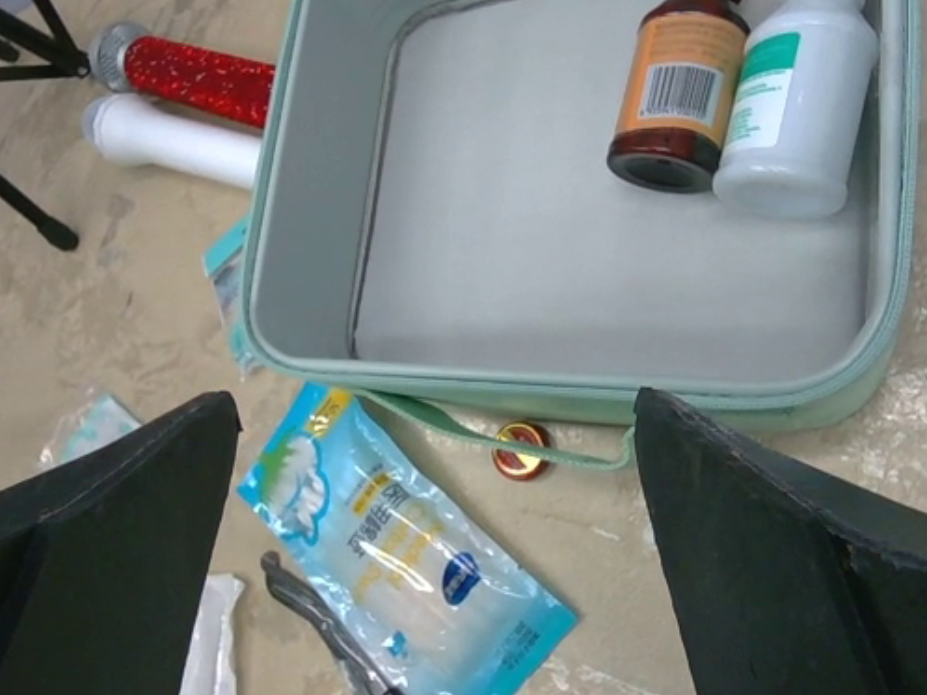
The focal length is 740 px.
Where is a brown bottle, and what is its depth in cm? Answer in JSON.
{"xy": [685, 69], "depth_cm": 27.8}
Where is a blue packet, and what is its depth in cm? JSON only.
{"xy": [453, 623], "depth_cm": 31.8}
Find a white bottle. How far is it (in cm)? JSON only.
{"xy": [814, 54], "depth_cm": 25.3}
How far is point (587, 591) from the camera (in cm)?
30.1
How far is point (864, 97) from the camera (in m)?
0.26
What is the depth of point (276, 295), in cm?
33.7
